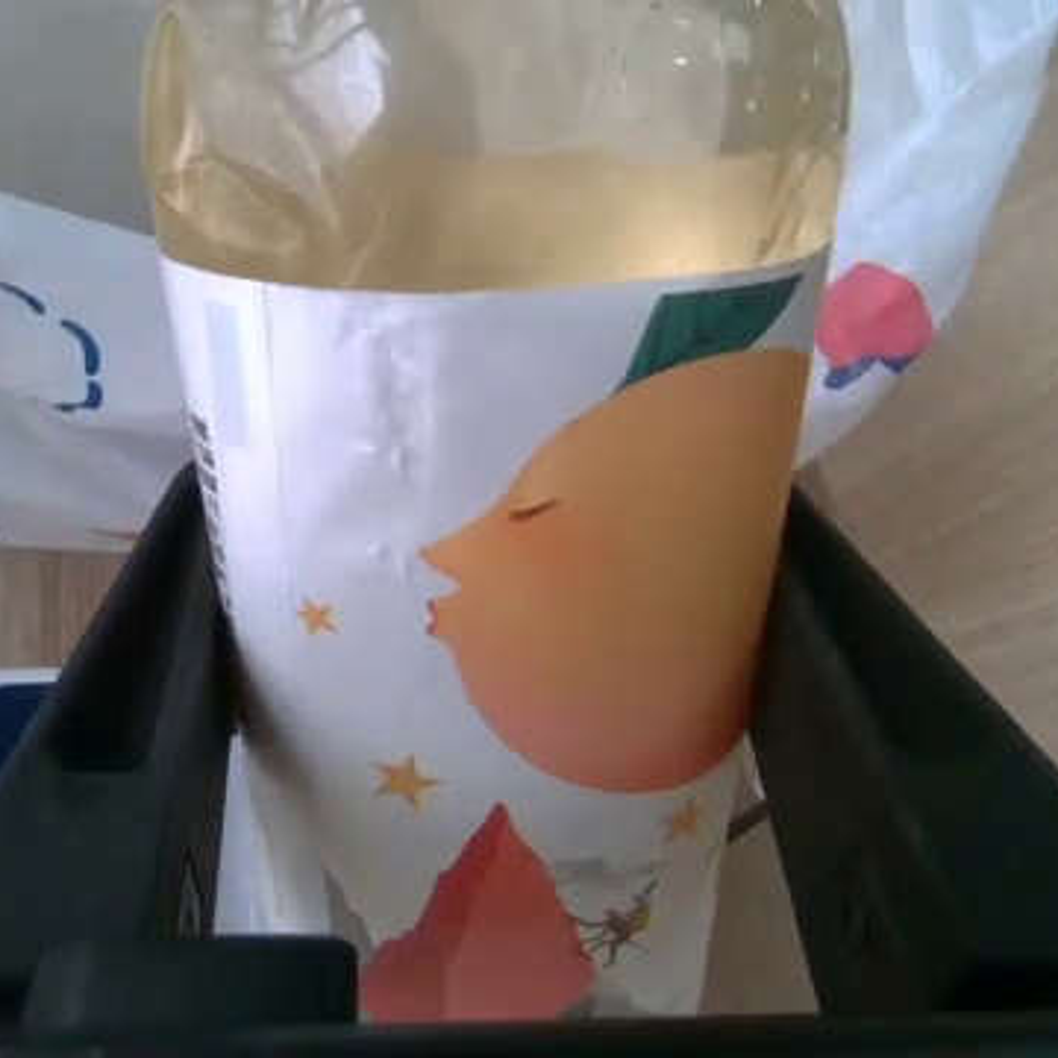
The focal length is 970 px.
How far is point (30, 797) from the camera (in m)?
0.074
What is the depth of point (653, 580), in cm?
8.0
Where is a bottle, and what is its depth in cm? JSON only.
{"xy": [492, 192], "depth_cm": 6.9}
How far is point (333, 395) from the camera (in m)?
0.073
